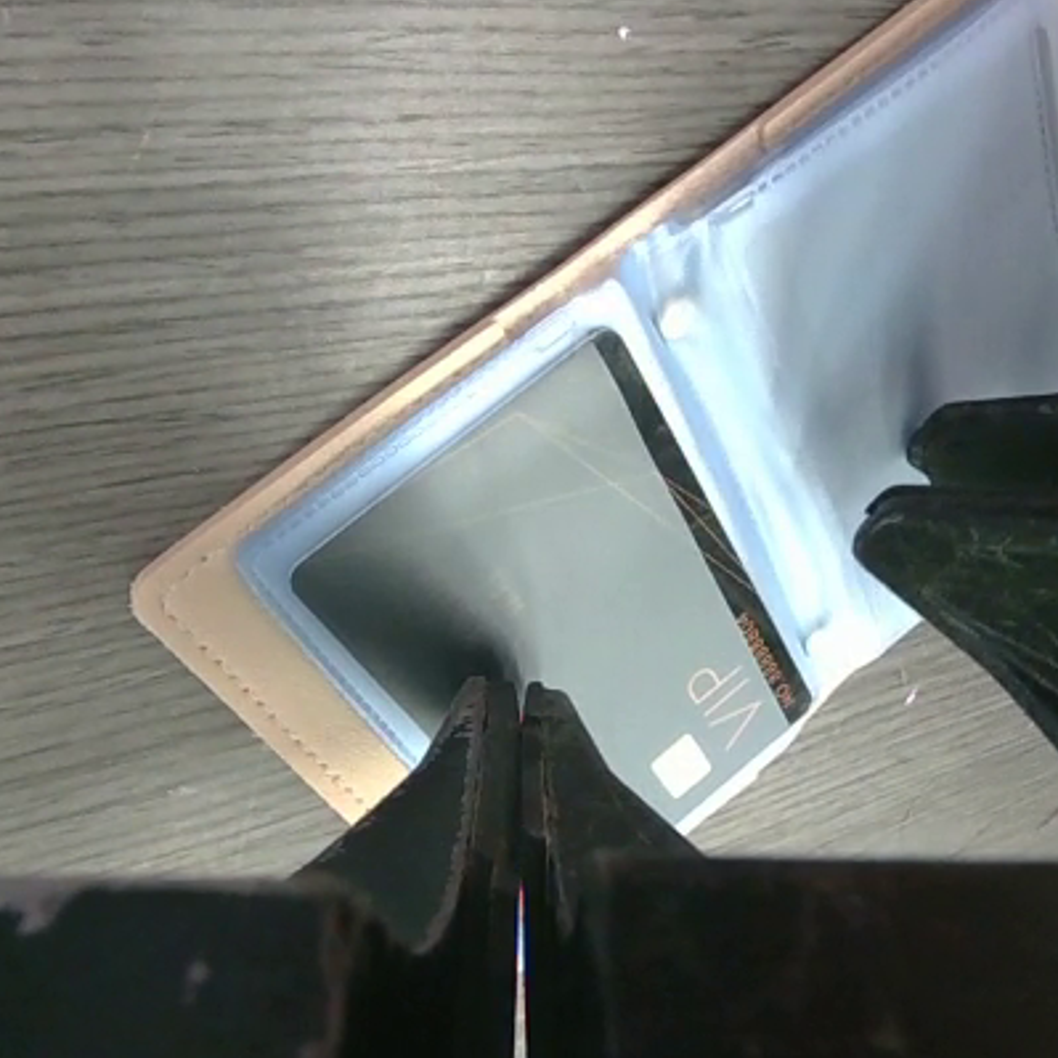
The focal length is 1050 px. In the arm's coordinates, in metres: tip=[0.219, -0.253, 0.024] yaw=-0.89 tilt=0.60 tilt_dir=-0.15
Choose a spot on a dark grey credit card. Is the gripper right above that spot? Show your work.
Dark grey credit card: at (513, 523)
Spot straight below the gripper: (497, 686)
Error right in the picture ≈ 0.002 m
Error up in the picture ≈ 0.025 m
Picture right, in the arm's axes = (cos(yaw), sin(yaw)) = (cos(-0.89), sin(-0.89)) = (0.629, -0.777)
Picture up, in the arm's axes = (-sin(yaw), cos(yaw)) = (0.777, 0.629)
Move = error right × picture right + error up × picture up = 0.002 × (0.629, -0.777) + 0.025 × (0.777, 0.629) = (0.021, 0.014) m
Target = tip + move = (0.219, -0.253) + (0.021, 0.014) = (0.240, -0.239) m
Length of the move = √(0.021² + 0.014²) = 0.025 m
Lined up (within 0.02 m)? 0.025 ≥ 0.02, so no
